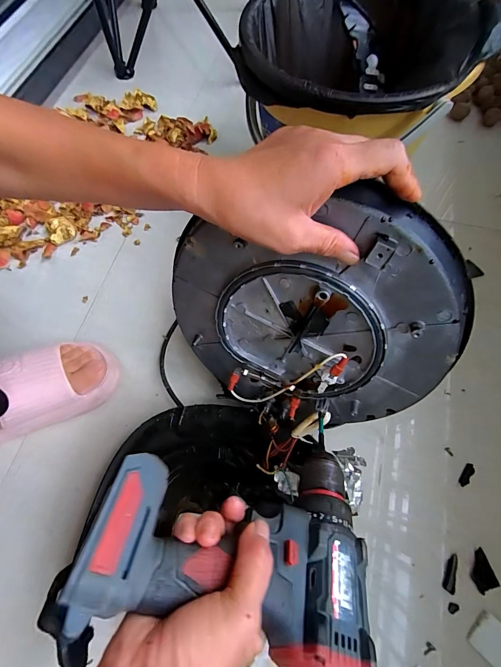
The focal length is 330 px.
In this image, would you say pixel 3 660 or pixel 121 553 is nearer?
pixel 121 553

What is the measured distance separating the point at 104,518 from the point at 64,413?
0.352m

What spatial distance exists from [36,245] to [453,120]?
0.879m

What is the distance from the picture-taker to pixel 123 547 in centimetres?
17.0

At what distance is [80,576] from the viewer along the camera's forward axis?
15.6 centimetres

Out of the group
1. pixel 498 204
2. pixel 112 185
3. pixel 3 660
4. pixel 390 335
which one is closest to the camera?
pixel 112 185

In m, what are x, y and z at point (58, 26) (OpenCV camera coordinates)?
(-0.528, -0.844, 0.911)

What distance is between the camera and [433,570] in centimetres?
40.5

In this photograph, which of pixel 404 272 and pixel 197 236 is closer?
pixel 404 272

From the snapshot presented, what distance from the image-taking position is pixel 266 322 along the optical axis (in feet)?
1.033

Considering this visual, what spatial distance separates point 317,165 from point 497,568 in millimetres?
507

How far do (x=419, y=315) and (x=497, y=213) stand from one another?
543mm

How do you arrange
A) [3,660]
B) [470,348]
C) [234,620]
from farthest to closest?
[470,348]
[3,660]
[234,620]

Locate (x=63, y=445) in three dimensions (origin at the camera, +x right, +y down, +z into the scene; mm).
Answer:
(-270, 162, 480)

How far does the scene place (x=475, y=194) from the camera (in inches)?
24.45

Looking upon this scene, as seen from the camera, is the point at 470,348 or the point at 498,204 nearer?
the point at 470,348

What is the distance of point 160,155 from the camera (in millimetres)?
206

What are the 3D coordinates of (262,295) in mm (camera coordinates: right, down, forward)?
(11, -34, 296)

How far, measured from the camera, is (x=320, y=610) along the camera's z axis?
7.94 inches

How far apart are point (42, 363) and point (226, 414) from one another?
0.260 m

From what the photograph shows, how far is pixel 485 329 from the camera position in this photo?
52.4cm

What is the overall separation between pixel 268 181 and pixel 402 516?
44.9 centimetres

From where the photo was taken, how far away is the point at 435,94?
36.6 cm
